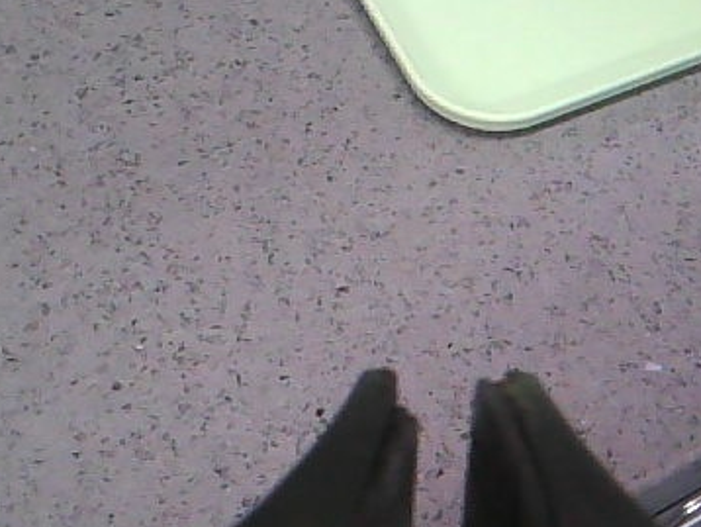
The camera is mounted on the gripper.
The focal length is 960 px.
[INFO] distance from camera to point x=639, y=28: 36 cm
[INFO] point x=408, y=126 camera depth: 34 cm
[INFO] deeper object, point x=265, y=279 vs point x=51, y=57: point x=51, y=57
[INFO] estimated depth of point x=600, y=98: 34 cm
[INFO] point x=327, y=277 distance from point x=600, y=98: 12 cm
